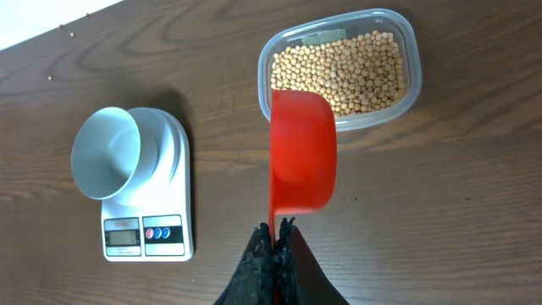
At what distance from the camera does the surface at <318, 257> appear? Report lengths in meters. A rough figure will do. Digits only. 0.32
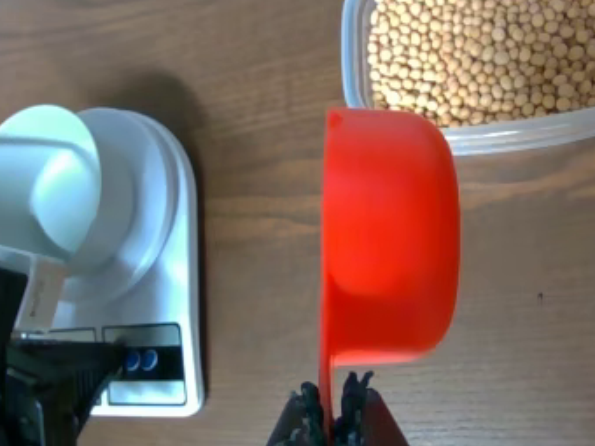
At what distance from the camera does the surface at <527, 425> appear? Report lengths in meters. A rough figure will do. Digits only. 0.30
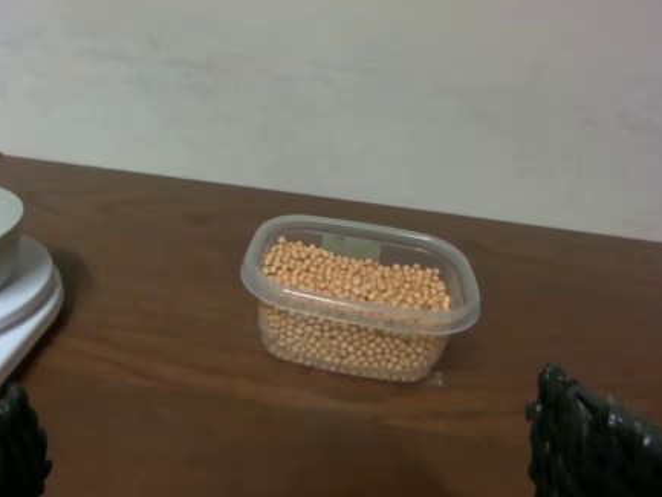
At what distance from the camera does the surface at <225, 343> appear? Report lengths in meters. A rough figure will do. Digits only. 0.37
